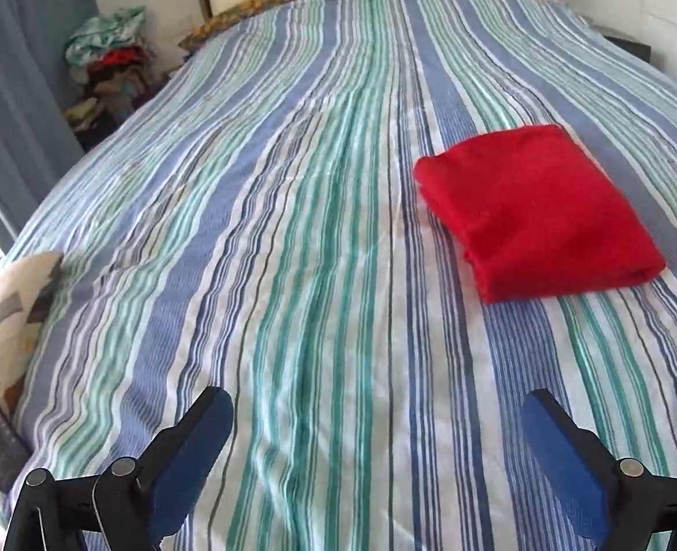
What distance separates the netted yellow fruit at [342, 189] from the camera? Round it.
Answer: I don't see a netted yellow fruit.
Give the depth of the surface at [336, 156] relative to the camera. No need to be exact.
Answer: I'd estimate 452 mm.
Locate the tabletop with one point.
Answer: I can't tell, because I don't see any tabletop.
Could you tell me how far apart the surface at [636, 174] and the surface at [529, 493] really are? No need to be exact.
Answer: They're about 397 mm apart.
What distance separates the striped bed cover at [321, 252] from the camera? No need to be exact.
Answer: 331 mm.
